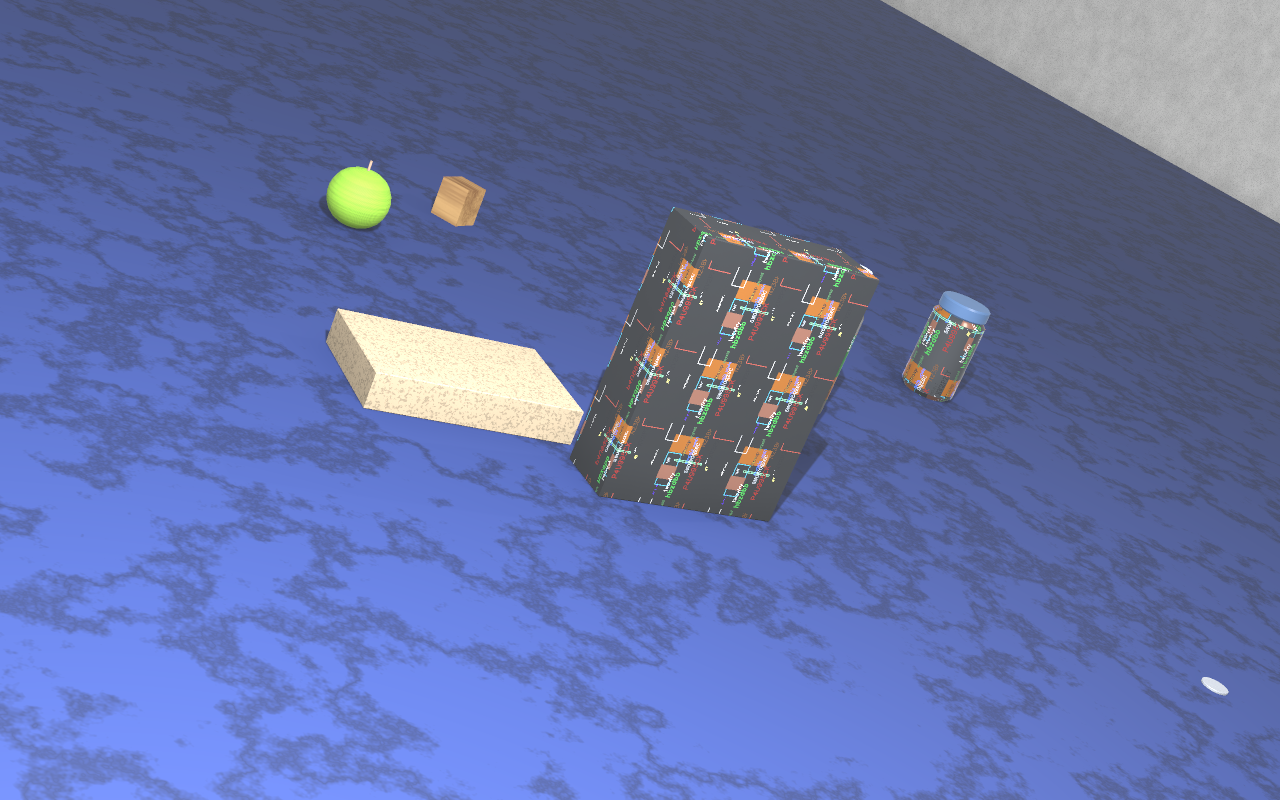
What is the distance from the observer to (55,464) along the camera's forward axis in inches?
41.41

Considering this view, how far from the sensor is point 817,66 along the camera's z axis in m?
4.158

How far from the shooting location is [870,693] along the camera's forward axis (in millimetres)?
1193

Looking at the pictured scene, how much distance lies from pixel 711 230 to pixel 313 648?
459mm

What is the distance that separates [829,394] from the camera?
1.714 metres

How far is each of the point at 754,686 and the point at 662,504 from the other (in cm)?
24.5

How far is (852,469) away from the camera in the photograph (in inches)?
63.08

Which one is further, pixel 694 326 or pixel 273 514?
pixel 694 326

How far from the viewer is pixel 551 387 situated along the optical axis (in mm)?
1404

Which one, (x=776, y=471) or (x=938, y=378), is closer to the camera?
(x=776, y=471)

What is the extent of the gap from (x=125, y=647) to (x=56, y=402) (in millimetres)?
274

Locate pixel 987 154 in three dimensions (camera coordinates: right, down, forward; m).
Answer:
(0.770, -0.544, 3.895)

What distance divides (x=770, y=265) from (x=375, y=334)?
314 millimetres

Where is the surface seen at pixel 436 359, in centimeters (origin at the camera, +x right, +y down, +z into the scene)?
(-15.8, -3.1, 136.3)

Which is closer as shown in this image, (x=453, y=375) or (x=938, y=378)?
(x=453, y=375)

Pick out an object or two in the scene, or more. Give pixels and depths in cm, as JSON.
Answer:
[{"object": "block", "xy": [458, 201], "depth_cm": 181.5}, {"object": "coin", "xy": [1214, 686], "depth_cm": 144.8}]

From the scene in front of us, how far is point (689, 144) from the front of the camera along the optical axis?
8.847ft

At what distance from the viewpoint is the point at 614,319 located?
173.9cm
